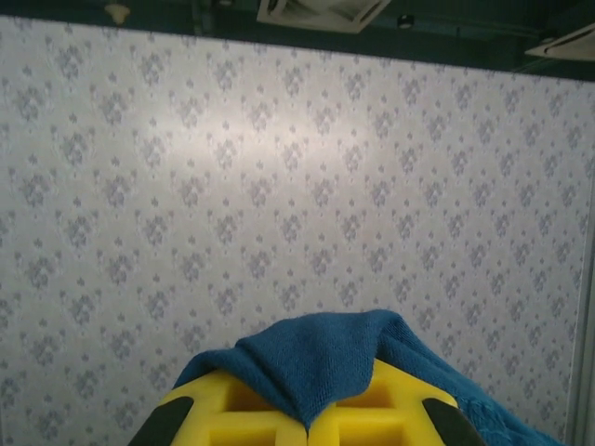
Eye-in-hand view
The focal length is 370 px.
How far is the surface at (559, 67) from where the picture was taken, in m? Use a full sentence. In this image, the depth of the surface at (559, 67) is roughly 3.505 m.
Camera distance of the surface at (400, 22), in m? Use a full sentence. In this image, the depth of the surface at (400, 22) is roughly 3.087 m.
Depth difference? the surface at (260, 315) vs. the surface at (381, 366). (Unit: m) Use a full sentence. The distance from the camera to the surface at (260, 315) exceeds that to the surface at (381, 366) by 0.591 m.
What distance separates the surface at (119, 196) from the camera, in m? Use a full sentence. The distance between the camera and the surface at (119, 196) comes out to 0.583 m.
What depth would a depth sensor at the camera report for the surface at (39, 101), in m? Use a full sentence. The camera depth at the surface at (39, 101) is 0.539 m.
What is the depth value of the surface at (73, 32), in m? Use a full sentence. Measured from the camera, the surface at (73, 32) is 0.540 m away.
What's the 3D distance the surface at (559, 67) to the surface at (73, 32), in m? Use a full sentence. In the real scene, the surface at (559, 67) and the surface at (73, 32) are separated by 4.288 m, point to point.
